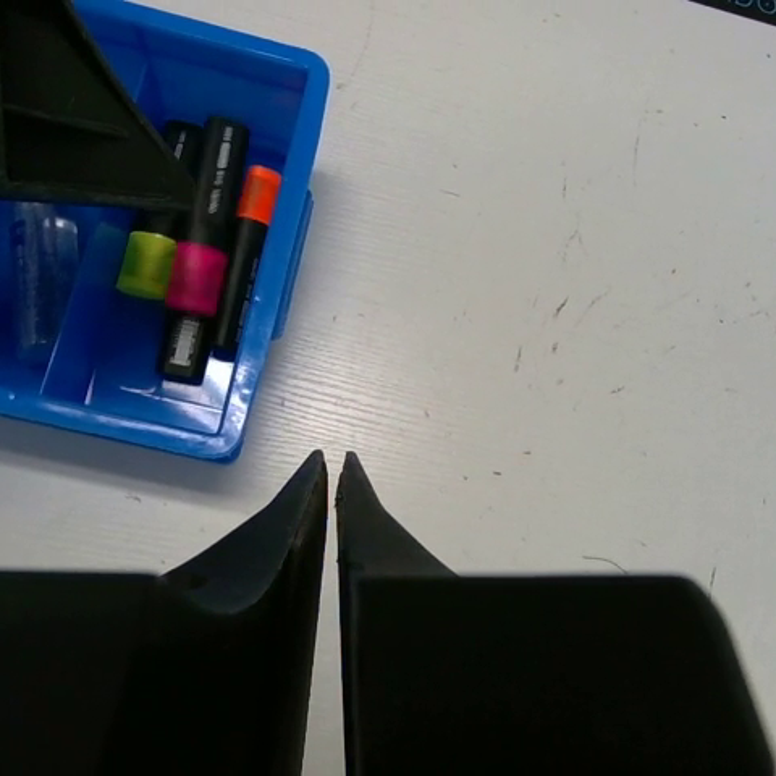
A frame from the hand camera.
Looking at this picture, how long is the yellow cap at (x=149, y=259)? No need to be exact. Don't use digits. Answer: Three centimetres
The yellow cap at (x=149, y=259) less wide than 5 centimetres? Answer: Yes
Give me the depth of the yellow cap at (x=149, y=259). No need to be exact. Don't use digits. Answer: Thirty-three centimetres
